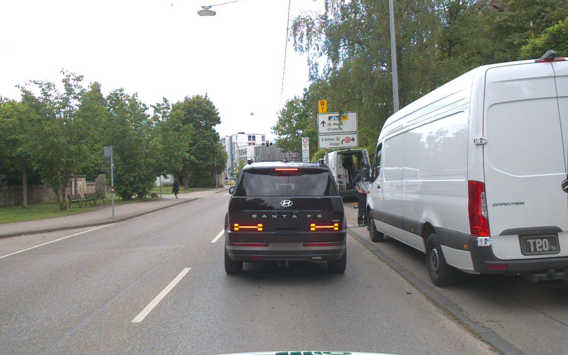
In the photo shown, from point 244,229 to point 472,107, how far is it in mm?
3257

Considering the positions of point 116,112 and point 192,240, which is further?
point 116,112

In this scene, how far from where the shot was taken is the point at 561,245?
16.5 feet

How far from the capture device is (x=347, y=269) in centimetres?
734

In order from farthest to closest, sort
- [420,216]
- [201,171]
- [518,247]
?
[201,171] > [420,216] > [518,247]

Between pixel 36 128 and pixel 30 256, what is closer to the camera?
pixel 30 256

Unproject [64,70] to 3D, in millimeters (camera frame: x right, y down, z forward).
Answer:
(-10574, -4655, 22495)

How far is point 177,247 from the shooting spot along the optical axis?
10245 mm

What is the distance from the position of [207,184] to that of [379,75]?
55.4 meters

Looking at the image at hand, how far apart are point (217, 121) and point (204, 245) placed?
2046 inches

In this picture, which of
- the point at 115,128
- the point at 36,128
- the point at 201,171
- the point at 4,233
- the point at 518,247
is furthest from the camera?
the point at 201,171

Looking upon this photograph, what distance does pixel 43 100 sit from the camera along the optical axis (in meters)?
22.1

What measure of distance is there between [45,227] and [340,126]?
13862 mm

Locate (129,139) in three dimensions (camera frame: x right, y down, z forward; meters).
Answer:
(-10.58, -2.24, 31.75)

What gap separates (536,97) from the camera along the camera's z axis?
201 inches

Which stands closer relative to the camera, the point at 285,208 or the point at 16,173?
the point at 285,208

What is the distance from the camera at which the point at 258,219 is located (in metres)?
6.77

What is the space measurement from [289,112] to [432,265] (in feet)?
186

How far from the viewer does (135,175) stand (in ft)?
108

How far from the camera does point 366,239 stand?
1116 centimetres

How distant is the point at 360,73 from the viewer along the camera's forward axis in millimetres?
21559

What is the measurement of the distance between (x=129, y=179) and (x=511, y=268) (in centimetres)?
3149

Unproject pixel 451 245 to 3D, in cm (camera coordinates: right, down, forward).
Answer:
(211, 87, 619)
